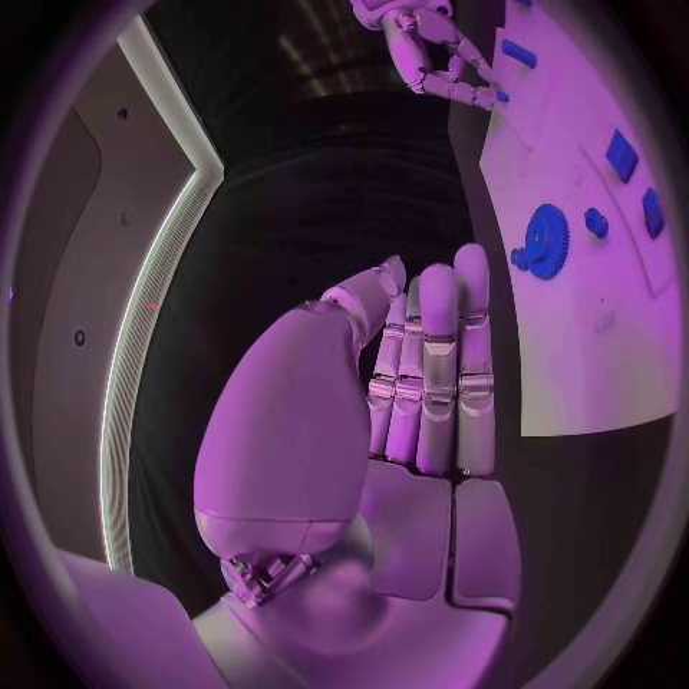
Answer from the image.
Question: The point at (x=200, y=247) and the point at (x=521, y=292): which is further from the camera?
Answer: The point at (x=200, y=247).

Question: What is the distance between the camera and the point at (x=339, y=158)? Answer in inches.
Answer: 34.5 inches.

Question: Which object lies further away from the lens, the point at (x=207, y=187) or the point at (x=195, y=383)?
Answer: The point at (x=207, y=187).

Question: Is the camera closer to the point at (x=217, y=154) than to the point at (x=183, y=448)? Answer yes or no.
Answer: No.

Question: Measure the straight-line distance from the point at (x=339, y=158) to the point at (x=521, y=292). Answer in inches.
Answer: 41.5 inches.

